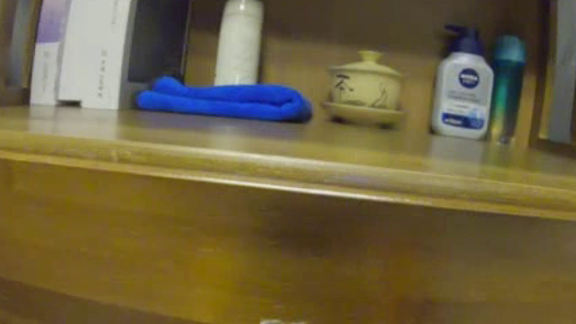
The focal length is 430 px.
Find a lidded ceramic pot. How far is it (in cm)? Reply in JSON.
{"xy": [365, 88], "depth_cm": 38.8}
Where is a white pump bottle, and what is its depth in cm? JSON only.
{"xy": [240, 27], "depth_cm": 40.3}
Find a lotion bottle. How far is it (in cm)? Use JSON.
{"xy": [462, 85], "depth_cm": 42.1}
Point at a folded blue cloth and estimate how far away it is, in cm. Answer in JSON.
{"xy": [225, 100], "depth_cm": 33.3}
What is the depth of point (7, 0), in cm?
27.1
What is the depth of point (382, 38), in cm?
44.6
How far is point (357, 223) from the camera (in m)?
0.135
